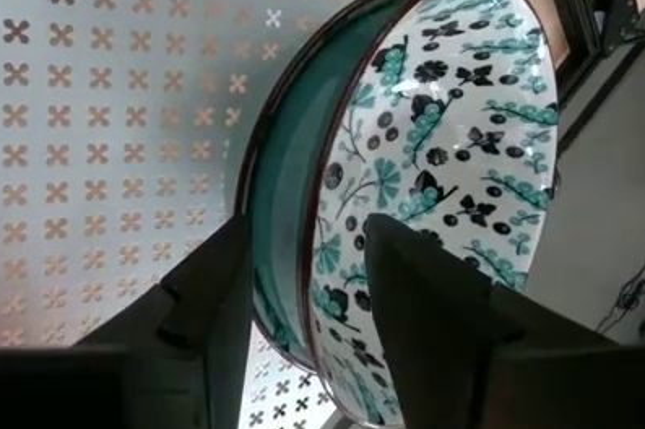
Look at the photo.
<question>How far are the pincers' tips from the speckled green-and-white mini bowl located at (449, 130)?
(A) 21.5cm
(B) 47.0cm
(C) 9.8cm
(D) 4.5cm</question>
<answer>C</answer>
